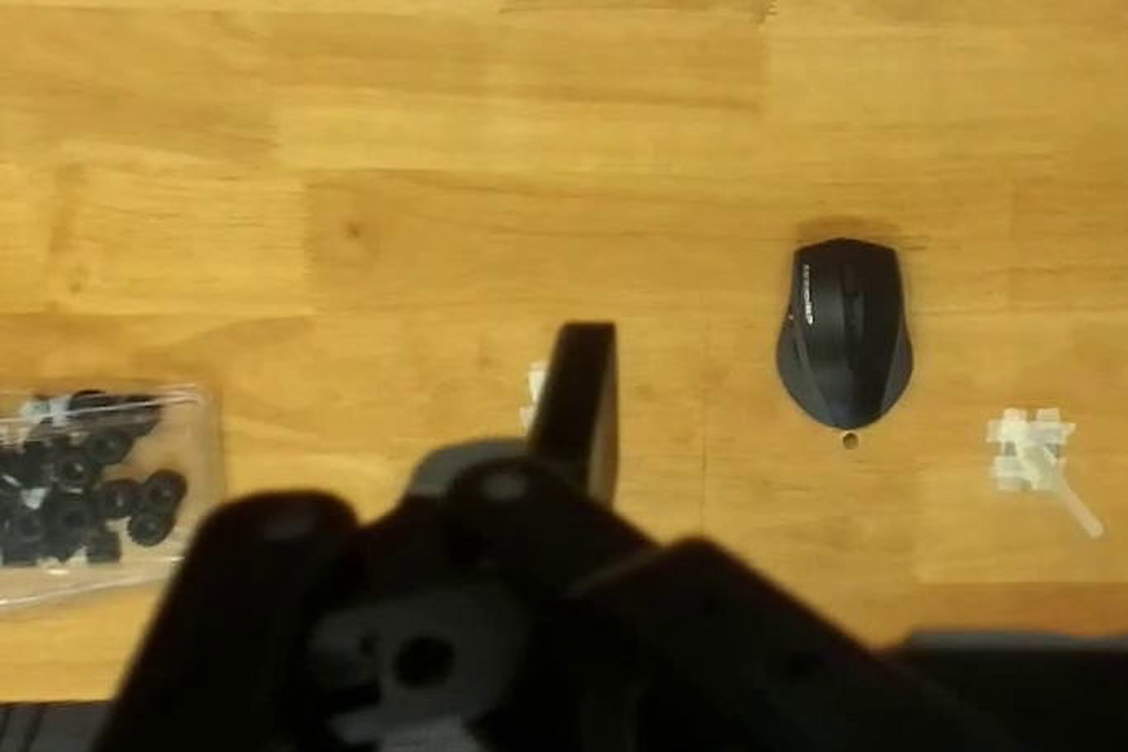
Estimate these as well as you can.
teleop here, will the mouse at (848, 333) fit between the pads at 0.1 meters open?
yep
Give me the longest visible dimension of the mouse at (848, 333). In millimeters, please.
104 millimeters
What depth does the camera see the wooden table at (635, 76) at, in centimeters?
60.8 centimeters
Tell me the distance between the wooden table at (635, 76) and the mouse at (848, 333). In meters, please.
0.167 meters
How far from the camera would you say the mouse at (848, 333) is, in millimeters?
608 millimeters
